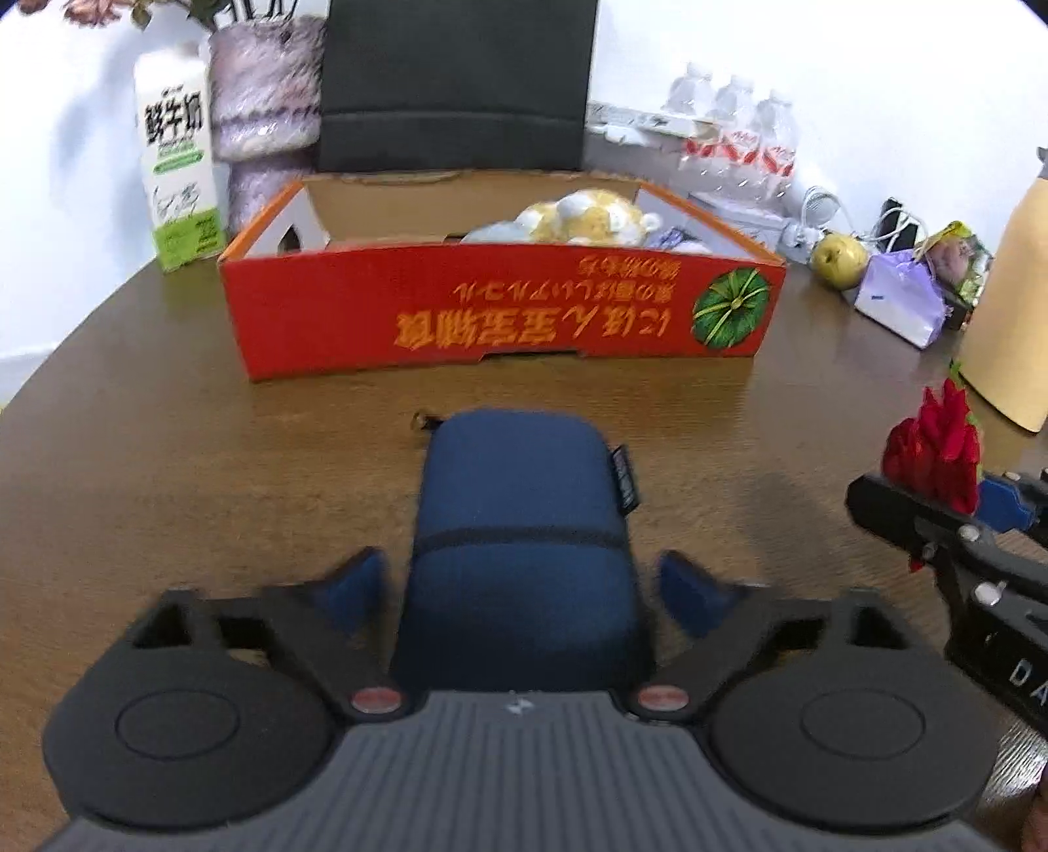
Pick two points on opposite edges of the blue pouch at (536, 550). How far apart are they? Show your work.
Real span ≈ 6.5 cm
Edge pixels: (411, 552), (630, 549)
Span in the image = √((630 − 411)² + (552 − 549)²) = 219 px
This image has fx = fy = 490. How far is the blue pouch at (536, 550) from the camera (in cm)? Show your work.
Distance = focal length × real span ÷ span in the image = 490 × 6.5 ÷ 219 = 14.5 cm
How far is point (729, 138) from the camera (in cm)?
47.0
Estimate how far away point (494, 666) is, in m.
0.110
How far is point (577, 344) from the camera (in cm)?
27.5
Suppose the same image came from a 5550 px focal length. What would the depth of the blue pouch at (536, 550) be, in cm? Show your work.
Distance = focal length × real span ÷ span in the image = 5550 × 6.5 ÷ 219 = 164.7 cm
